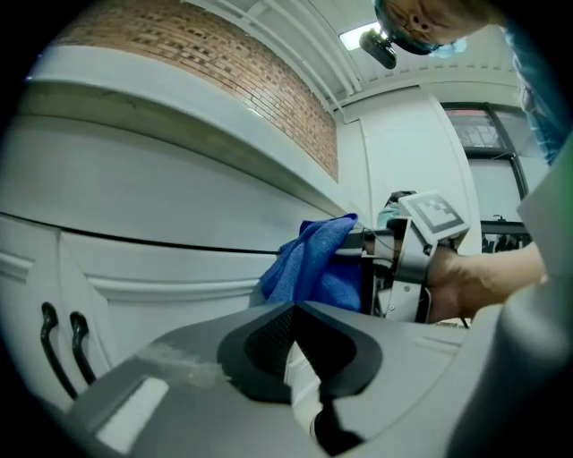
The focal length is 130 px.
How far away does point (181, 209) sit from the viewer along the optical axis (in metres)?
0.101

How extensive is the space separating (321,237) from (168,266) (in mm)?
157

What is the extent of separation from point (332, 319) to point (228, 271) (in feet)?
0.366

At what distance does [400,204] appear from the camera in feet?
0.437

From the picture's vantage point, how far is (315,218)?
10.18 inches

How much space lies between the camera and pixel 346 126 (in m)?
1.445

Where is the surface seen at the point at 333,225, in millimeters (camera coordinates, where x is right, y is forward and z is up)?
(52, 160, 9)

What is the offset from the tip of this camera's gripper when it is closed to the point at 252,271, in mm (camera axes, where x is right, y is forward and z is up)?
(-54, 46, 7)

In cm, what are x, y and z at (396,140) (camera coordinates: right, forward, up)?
(116.5, 109.5, 102.1)

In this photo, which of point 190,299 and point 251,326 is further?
point 190,299

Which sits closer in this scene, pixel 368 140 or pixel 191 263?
pixel 191 263

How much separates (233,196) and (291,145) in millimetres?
92

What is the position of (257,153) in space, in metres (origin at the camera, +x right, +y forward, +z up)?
(-0.031, 0.115, 0.075)

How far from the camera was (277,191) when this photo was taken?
188 mm

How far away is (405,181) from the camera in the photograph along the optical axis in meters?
1.053

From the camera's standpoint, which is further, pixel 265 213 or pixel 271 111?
pixel 271 111

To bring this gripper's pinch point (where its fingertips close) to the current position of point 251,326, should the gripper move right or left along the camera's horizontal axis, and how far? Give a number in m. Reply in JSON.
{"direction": "left", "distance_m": 0.030}

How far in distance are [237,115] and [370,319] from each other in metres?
0.184

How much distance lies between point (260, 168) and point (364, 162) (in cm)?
162.6

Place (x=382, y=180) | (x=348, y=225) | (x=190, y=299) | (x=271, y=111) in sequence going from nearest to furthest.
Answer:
(x=190, y=299)
(x=348, y=225)
(x=271, y=111)
(x=382, y=180)

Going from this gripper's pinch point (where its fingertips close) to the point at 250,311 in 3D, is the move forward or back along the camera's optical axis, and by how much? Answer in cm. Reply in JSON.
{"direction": "back", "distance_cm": 2.8}

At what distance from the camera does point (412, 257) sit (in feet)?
0.337

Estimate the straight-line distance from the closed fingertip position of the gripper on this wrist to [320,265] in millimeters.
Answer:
44

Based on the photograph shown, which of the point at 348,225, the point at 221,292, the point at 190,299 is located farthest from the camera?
the point at 348,225

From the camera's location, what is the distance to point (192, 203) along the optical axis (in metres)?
0.108

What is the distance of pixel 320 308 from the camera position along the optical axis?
91 mm

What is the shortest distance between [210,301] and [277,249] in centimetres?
10.5
